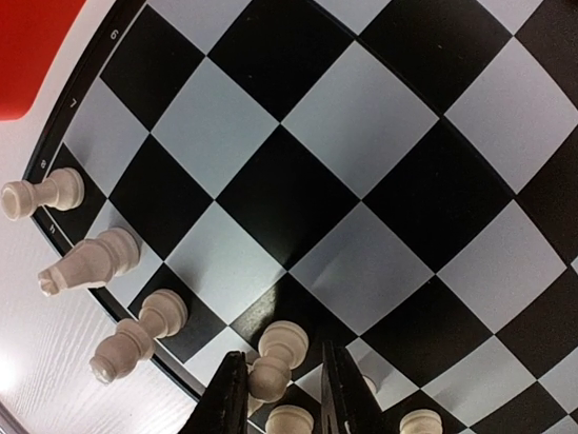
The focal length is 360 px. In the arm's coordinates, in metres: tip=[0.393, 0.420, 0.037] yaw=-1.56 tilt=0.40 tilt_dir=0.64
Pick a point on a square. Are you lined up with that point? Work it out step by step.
Square: at (359, 120)
Spot straight below the gripper: (284, 366)
Gap right in the picture ≈ 0.018 m
Gap up in the picture ≈ 0.067 m
Picture right, in the arm's axes = (cos(yaw), sin(yaw)) = (cos(-1.56), sin(-1.56)) = (0.011, -1.000)
Picture up, in the arm's axes = (-sin(yaw), cos(yaw)) = (1.000, 0.011)
Move = gap right × picture right + gap up × picture up = 0.018 × (0.011, -1.000) + 0.067 × (1.000, 0.011) = (0.067, -0.017) m
Target = tip + move = (0.393, 0.420) + (0.067, -0.017) = (0.460, 0.403) m
Length of the move = √(0.067² + (-0.017)²) = 0.069 m
Lined up (within 0.02 m)? 0.069 ≥ 0.02, so no
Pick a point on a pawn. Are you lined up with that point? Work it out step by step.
Pawn: at (162, 317)
Spot straight below the gripper: (284, 366)
Gap right in the picture ≈ -0.045 m
Gap up in the picture ≈ 0.004 m
Picture right, in the arm's axes = (cos(yaw), sin(yaw)) = (cos(-1.56), sin(-1.56)) = (0.011, -1.000)
Picture up, in the arm's axes = (-sin(yaw), cos(yaw)) = (1.000, 0.011)
Move = gap right × picture right + gap up × picture up = -0.045 × (0.011, -1.000) + 0.004 × (1.000, 0.011) = (0.004, 0.045) m
Target = tip + move = (0.393, 0.420) + (0.004, 0.045) = (0.397, 0.465) m
Length of the move = √(0.004² + 0.045²) = 0.045 m
Lined up (within 0.02 m)? 0.045 ≥ 0.02, so no
